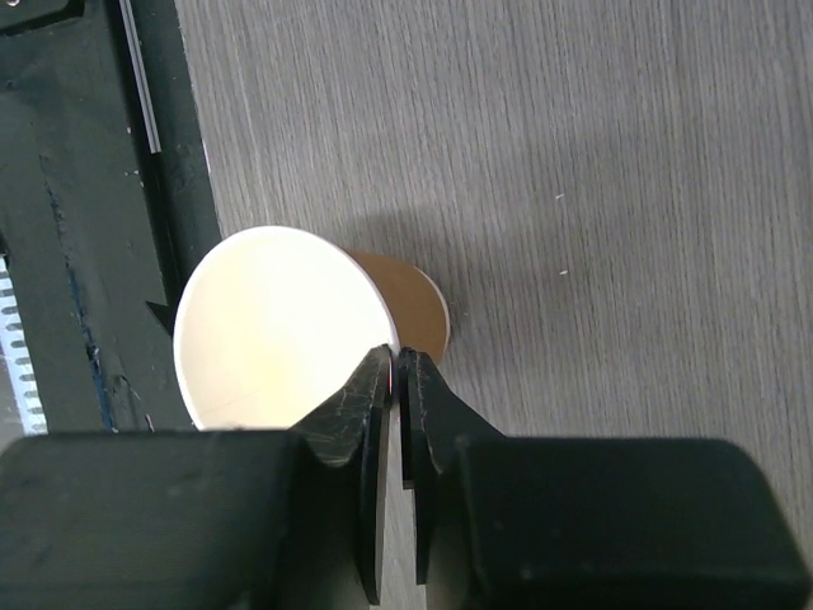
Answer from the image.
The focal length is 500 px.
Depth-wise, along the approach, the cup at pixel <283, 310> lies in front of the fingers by 3.3 cm.
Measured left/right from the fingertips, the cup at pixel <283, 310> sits 4.3 cm left.
